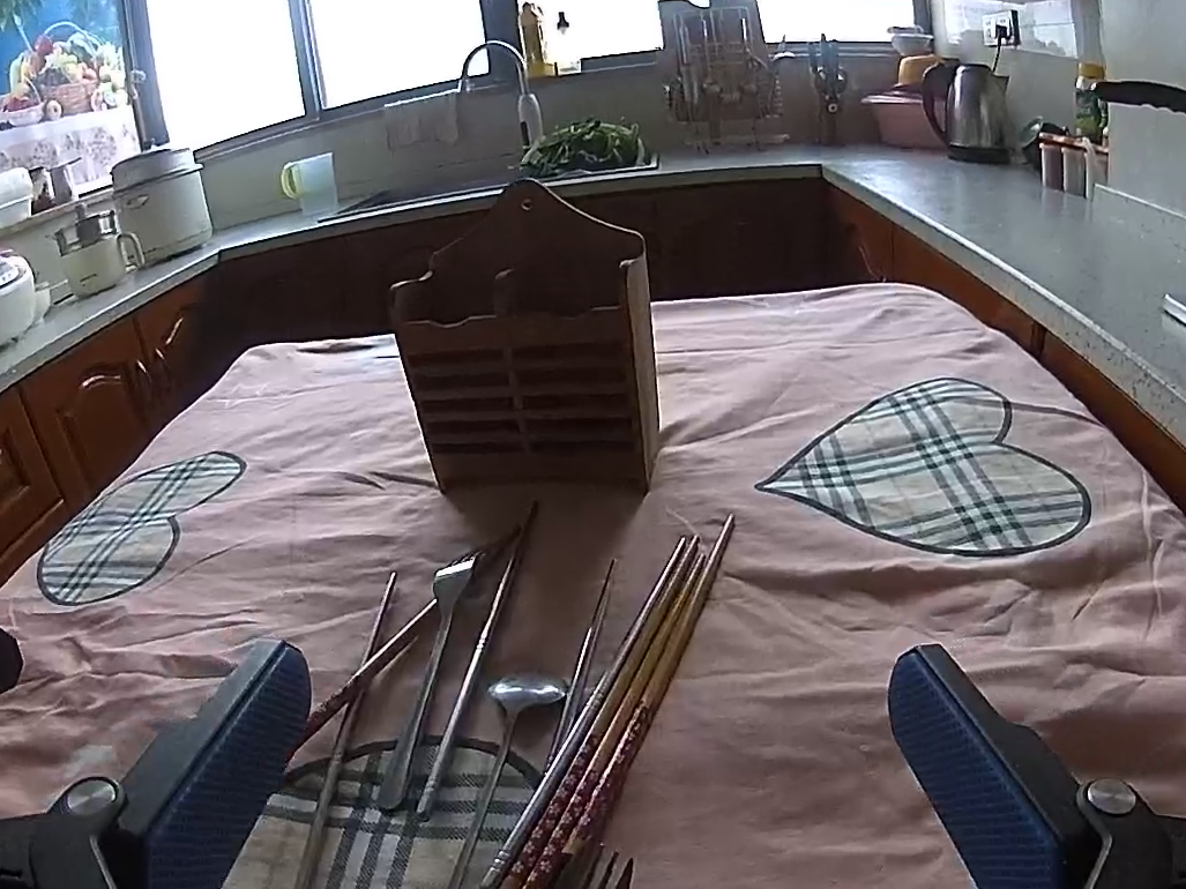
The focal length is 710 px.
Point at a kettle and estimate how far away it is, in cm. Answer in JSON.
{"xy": [968, 111], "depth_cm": 125.6}
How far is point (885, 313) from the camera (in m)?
0.635
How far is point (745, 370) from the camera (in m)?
0.562
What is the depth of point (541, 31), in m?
1.757
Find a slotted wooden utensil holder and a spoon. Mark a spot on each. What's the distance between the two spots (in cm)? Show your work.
Slotted wooden utensil holder: pixel (530, 367), depth ≈ 40.8 cm
Spoon: pixel (524, 695), depth ≈ 28.8 cm
Difference across the image ≈ 15.1 cm
Depth difference = 40.8 - 28.8 = 12.0 cm
Distance = sqrt(difference across the image^2 + depth difference^2) = sqrt(15.1^2 + 12.0^2) = 19.3 cm
